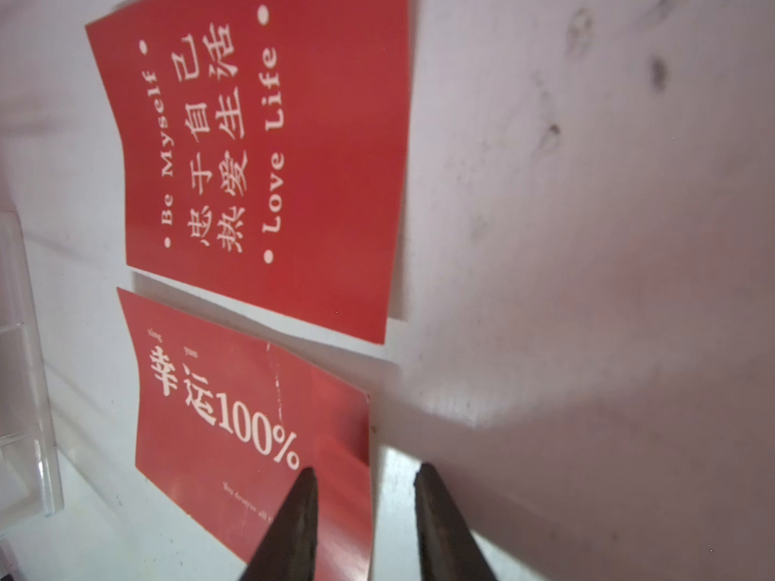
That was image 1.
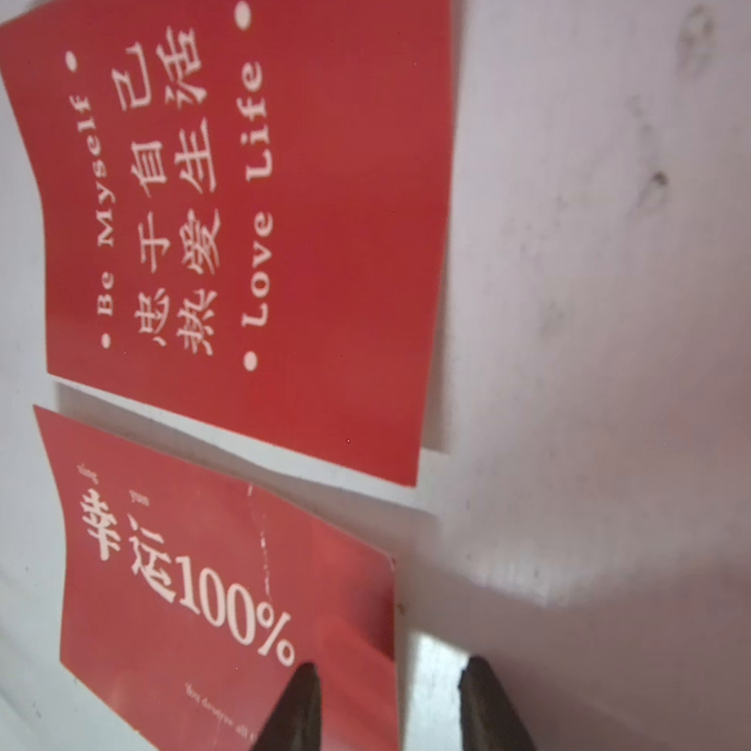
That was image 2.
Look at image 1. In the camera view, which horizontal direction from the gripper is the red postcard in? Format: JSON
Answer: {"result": "left"}
